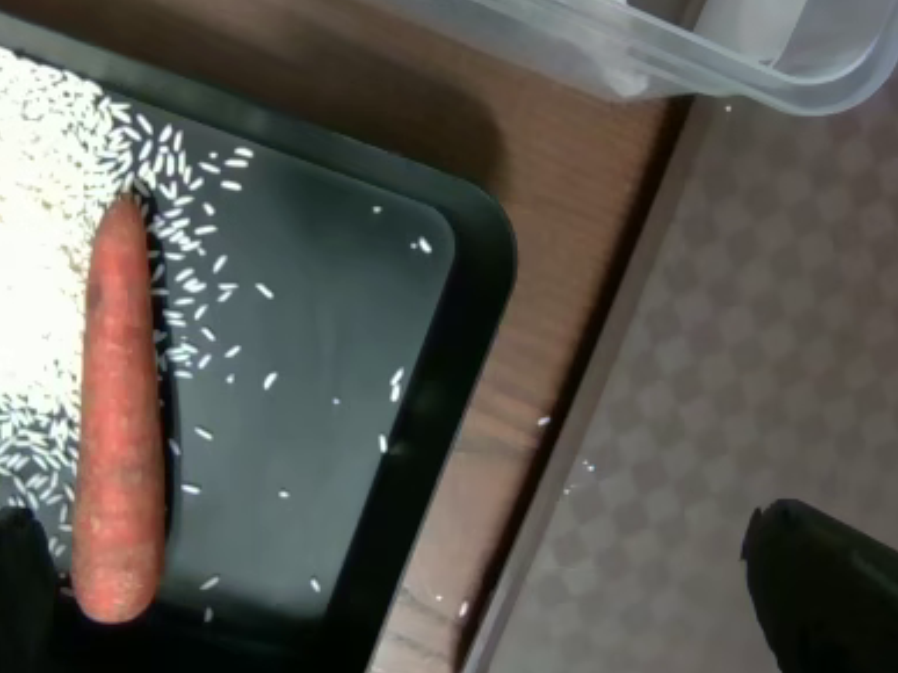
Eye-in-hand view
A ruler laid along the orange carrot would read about 129 mm.
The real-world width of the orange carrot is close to 22 mm.
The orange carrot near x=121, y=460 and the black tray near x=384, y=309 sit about 95 mm from each other.
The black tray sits 255 mm from the camera.
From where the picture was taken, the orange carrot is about 228 mm away.
